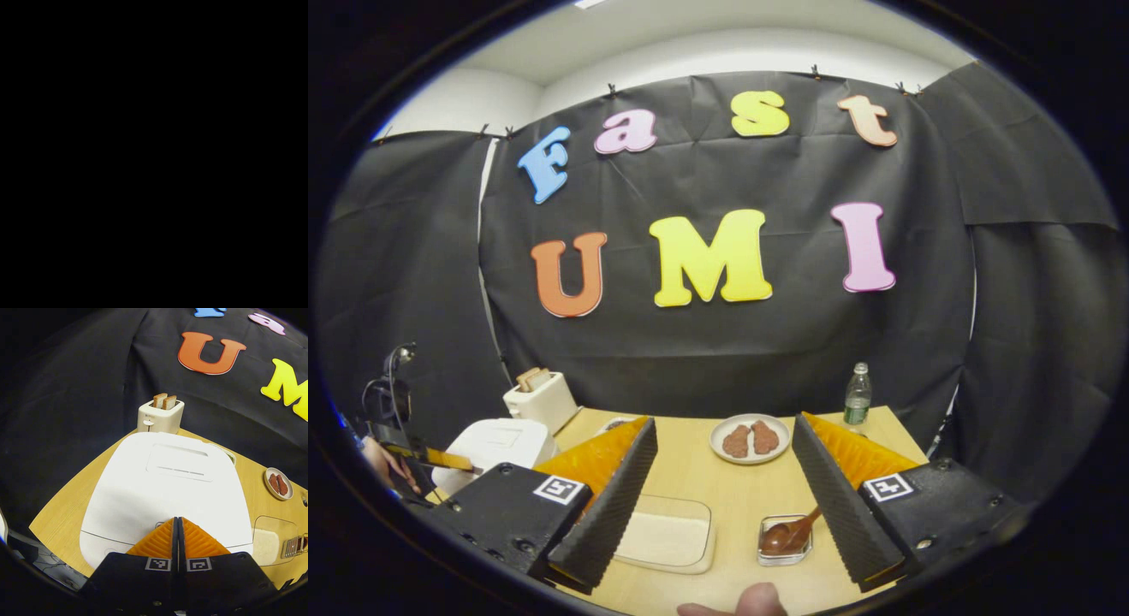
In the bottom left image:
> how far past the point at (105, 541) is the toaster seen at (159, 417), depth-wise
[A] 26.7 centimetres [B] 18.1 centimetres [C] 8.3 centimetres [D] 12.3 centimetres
[A]
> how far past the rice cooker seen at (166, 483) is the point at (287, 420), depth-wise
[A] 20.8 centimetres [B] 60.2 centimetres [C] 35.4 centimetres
[A]
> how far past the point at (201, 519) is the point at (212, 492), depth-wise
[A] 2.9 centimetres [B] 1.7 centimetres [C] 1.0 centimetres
[A]
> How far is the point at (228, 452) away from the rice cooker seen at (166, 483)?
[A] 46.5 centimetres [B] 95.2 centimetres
[A]
